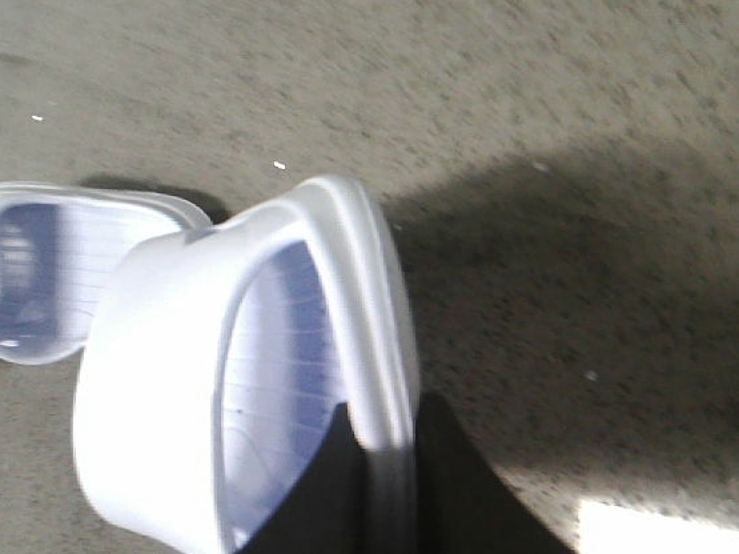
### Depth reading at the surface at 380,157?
around 0.284 metres

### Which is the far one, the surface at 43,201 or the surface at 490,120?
the surface at 43,201

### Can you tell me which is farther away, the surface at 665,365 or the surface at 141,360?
the surface at 665,365

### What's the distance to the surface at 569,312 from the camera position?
around 0.216 metres

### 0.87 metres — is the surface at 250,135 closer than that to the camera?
yes

